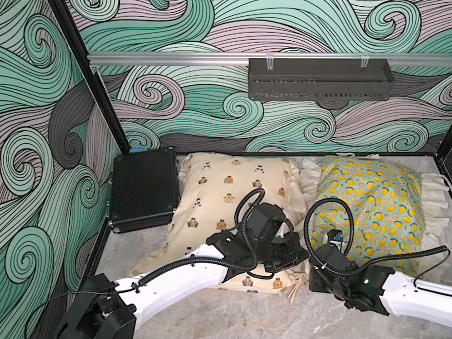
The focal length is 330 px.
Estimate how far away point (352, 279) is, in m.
0.648
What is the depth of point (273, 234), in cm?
65.0
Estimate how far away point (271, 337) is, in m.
0.826
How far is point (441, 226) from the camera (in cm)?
100.1
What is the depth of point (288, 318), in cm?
85.3
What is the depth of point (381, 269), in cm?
62.0
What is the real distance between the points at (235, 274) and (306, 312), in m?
0.353
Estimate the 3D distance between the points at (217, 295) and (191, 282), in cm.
40.6
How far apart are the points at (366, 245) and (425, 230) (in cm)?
19.0
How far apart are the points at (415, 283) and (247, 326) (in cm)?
46.1
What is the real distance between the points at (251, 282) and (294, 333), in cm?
16.7
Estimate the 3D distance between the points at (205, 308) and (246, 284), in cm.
12.5
